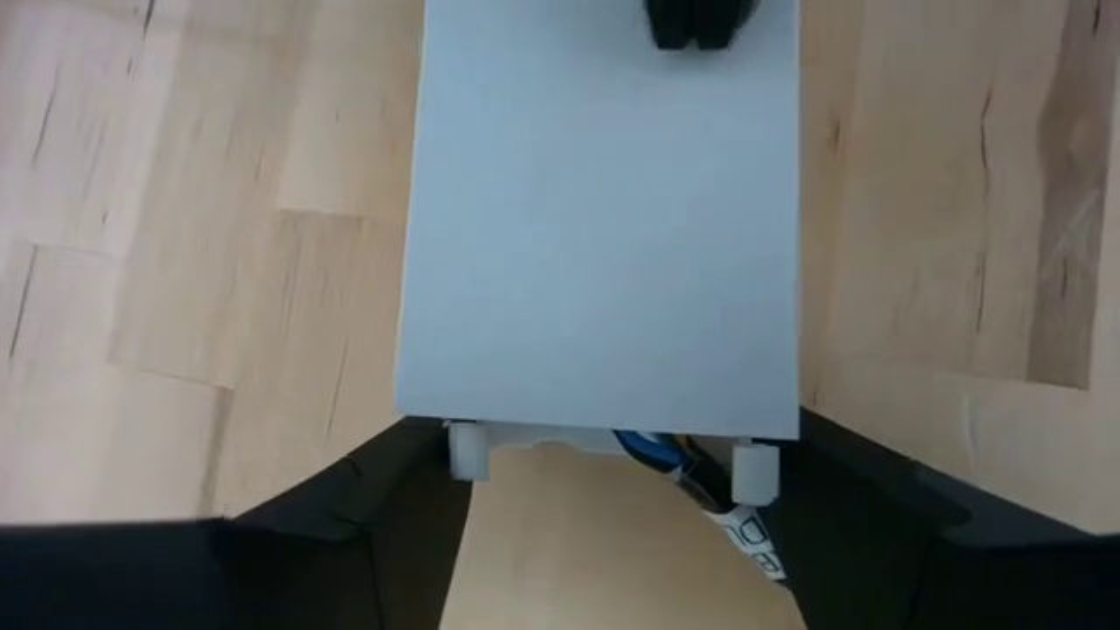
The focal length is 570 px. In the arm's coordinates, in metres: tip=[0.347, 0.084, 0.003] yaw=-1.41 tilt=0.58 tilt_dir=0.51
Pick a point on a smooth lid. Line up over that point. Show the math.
Smooth lid: pixel (602, 209)
Spot straight below the gripper: (617, 418)
Gap right in the image ≈ 0.003 m
Gap up in the image ≈ 0.028 m
Image right, in the arm's axes = (cos(yaw), sin(yaw)) = (cos(-1.41), sin(-1.41)) = (0.160, -0.987)
Image up, in the arm's axes = (-sin(yaw), cos(yaw)) = (0.987, 0.160)
Move = gap right × image right + gap up × image up = 0.003 × (0.160, -0.987) + 0.028 × (0.987, 0.160) = (0.028, 0.002) m
New position = tip + move = (0.347, 0.084) + (0.028, 0.002) = (0.375, 0.086) m
Length of the move = √(0.028² + 0.002²) = 0.028 m
Lined up before moving (within 0.02 m)? 0.028 ≥ 0.02, so no
